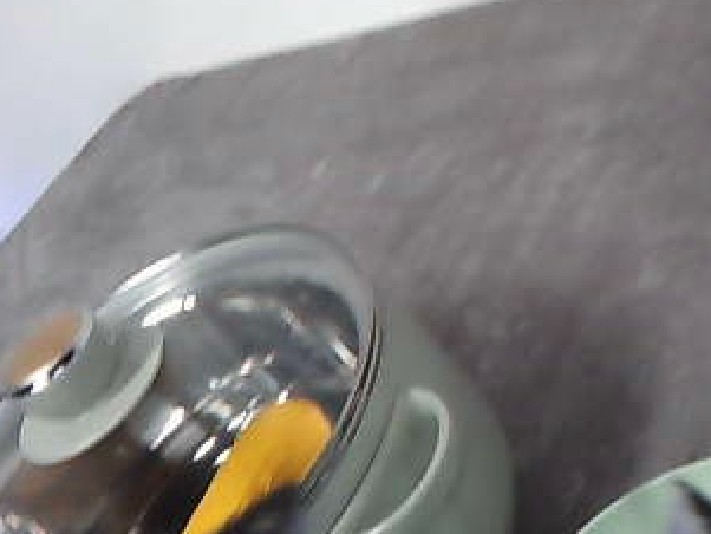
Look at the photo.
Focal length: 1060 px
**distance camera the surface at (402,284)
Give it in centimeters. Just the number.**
67.3

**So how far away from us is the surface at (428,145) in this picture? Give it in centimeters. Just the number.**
77.9

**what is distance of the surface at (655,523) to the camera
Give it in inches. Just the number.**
16.5

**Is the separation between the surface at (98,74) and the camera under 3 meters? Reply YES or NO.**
YES.

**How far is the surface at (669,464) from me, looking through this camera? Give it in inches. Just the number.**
18.0

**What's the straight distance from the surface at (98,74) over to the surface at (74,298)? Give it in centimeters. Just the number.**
41.3

